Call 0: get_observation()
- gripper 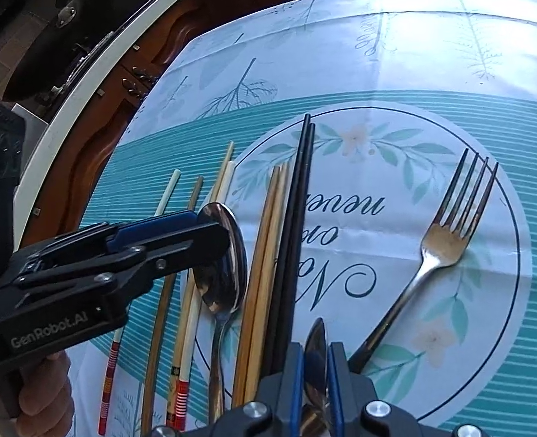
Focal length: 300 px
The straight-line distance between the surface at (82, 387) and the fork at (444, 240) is 32.7 cm.
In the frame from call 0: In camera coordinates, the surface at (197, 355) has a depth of 16.5 cm.
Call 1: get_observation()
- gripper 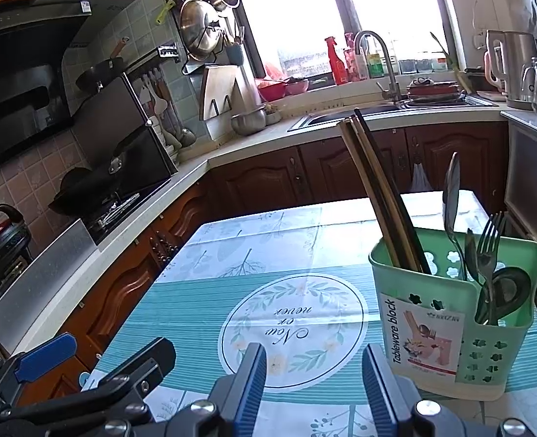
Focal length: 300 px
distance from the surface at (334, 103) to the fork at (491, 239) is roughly 136.8 cm
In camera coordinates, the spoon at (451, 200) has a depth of 19.0 cm.
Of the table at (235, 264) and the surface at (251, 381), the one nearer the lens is the surface at (251, 381).
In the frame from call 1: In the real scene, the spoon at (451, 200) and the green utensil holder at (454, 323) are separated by 9.0 cm, point to point.
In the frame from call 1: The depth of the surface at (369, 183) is 22.8 cm.
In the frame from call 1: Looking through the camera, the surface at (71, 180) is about 106.2 cm away.
